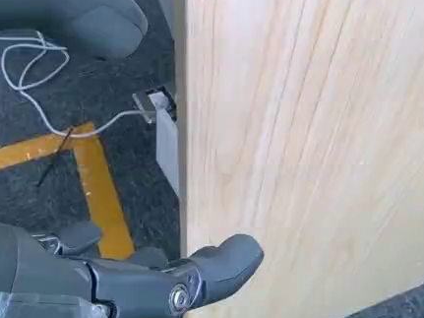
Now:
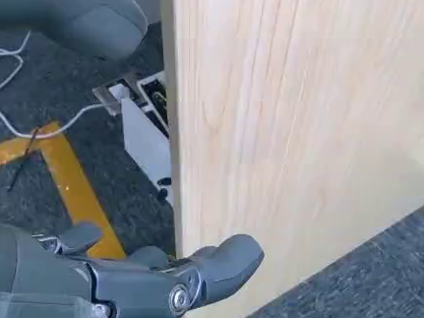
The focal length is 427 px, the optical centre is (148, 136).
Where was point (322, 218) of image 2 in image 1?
[347, 268]
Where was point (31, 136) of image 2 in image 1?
[66, 134]
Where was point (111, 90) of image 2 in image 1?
[151, 97]
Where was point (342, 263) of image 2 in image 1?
[367, 314]
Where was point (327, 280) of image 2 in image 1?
out of view
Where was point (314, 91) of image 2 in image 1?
[347, 144]
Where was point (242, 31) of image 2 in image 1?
[266, 81]
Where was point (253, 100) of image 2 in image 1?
[275, 150]
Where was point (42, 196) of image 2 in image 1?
[68, 196]
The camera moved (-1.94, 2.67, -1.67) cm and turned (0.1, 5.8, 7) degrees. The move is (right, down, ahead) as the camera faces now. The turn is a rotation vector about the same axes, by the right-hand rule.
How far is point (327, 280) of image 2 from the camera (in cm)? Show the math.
In image 1: out of view, so can't triangulate
Depth by eye ≈ 69.3 cm
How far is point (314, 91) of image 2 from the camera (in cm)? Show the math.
In image 1: (347, 144)
Lens distortion: small
Corrected for the turn = (347, 144) rotated by (-0.1, -5.8, -7) degrees = (296, 124)
Disparity in y = 124 − 91 = 33 px
Pixels from centre = 124 − 136 = -12 px
Depth = (focal length × move down − pixels from centre × move ahead) / disparity = (427 × 2.67 − (-12) × (-1.67)) / 33 = (1140.09 − 20.04) / 33 = 1120.05 / 33 = 33.9 cm
